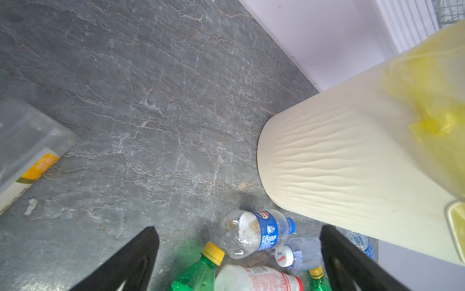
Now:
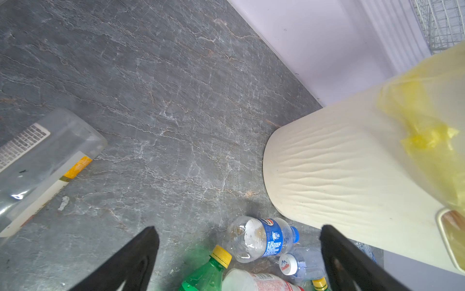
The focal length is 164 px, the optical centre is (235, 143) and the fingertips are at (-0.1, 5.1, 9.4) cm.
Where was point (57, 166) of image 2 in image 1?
[11, 166]
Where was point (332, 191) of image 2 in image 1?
[330, 182]
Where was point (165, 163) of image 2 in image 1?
[149, 157]
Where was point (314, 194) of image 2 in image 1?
[311, 185]
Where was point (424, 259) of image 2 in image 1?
[427, 251]
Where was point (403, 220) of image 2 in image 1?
[407, 213]
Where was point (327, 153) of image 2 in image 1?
[325, 142]
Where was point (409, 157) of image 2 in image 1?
[419, 144]
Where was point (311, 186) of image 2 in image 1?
[308, 177]
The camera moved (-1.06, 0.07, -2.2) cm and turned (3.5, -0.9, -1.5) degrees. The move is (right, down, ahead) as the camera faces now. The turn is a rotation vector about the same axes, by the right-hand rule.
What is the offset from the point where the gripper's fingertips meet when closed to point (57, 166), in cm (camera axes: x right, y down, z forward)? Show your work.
In image 1: (11, 166)
Lens distortion: small
Corrected for the turn = (11, 166) rotated by (-3.5, 0.9, 1.5) degrees = (16, 170)
Disparity in x = 16 - 57 = -41 px
Pixels from centre = 16 - 235 = -219 px
Depth = (focal length × move right - pixels from centre × move ahead) / disparity = (164 × (-1.06) - (-219) × (-2.2)) / (-41) = (-173.84 - 481.8) / (-41) = -655.64 / (-41) = 16.0 cm
Right of the camera ≈ -17.5 cm
Down from the camera ≈ 2.1 cm
From the fingertips = (right, down, depth) - fingertips = (-17.5, 2.1, 16.0) - (-0.1, 5.1, 9.4) = (-17.4, -3.0, 6.6) cm
If I closed now, would that point be between the fingertips? no
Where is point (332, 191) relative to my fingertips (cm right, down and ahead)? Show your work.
In image 1: (330, 182)
Lens distortion: small
Corrected for the turn = (330, 182) rotated by (-3.5, 0.9, 1.5) degrees = (334, 196)
Disparity in y = 196 - 191 = 5 px, too small to triangulate
Depth ≈ 23.3 cm
Right of the camera ≈ 13.8 cm
Down from the camera ≈ 6.4 cm
From the fingertips = (right, down, depth) - fingertips = (13.8, 6.4, 23.3) - (-0.1, 5.1, 9.4) = (13.9, 1.3, 13.9) cm
If I closed now, would that point be between the fingertips? no
